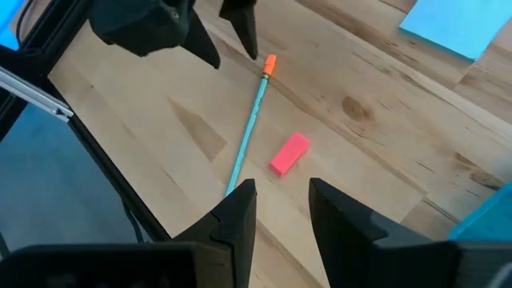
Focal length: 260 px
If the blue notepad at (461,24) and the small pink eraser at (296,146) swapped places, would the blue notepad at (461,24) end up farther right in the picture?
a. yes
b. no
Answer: b
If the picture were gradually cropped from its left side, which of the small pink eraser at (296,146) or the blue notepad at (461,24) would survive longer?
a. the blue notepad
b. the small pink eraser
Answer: a
